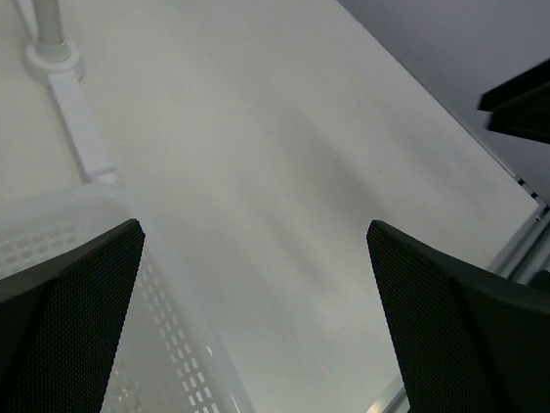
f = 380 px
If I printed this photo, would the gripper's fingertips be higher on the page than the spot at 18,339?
yep
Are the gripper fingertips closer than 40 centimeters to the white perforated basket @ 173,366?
yep
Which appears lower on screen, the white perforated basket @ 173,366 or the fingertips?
the white perforated basket @ 173,366
